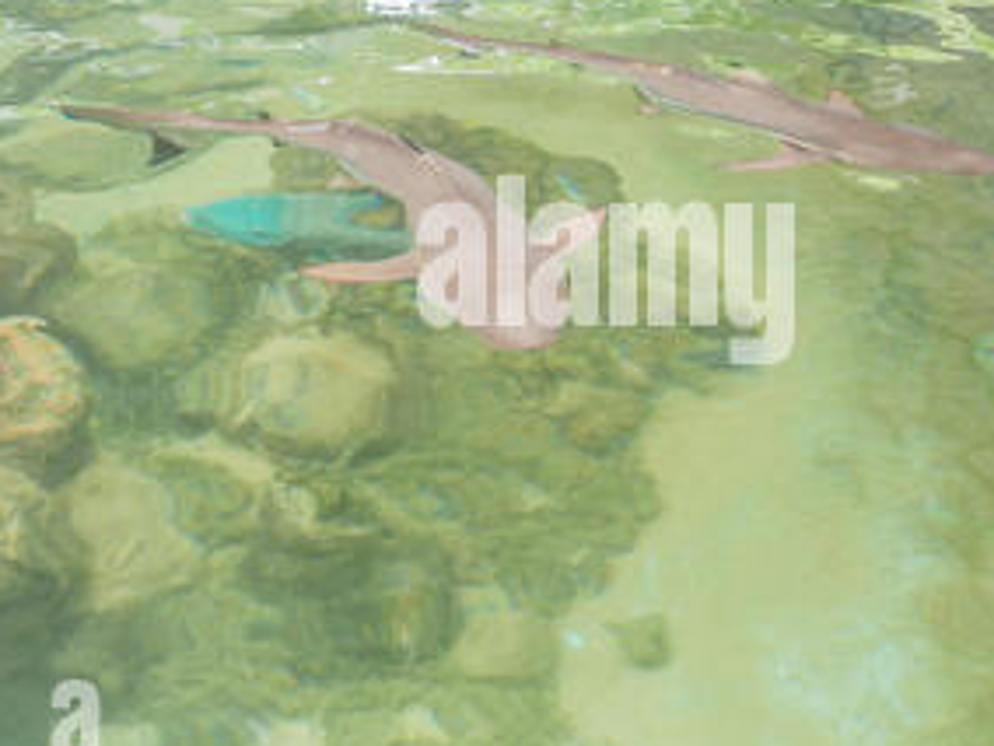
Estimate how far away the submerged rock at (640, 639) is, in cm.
232.2
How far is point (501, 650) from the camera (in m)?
2.312
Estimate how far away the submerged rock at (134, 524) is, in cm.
255.5
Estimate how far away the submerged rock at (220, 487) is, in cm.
270.1
